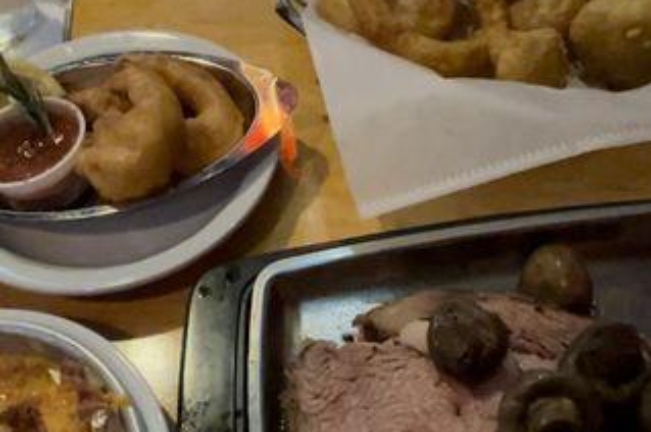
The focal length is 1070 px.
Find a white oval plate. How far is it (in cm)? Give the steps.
Location: (121, 272)
Edges: (7, 284), (235, 56)
Apparent span = sqrt((235 - 7)^2 + (284 - 56)^2) = 322 px
Actual span: about 15.0 cm
Distance = focal length * actual span / apparent span = 1070 * 15.0 / 322 = 49.8 cm
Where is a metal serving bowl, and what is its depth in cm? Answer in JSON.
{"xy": [82, 76], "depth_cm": 56.5}
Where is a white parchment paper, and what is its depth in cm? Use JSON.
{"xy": [554, 125], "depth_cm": 48.5}
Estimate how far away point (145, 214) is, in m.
0.512
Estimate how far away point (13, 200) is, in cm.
51.1
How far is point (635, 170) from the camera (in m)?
0.524
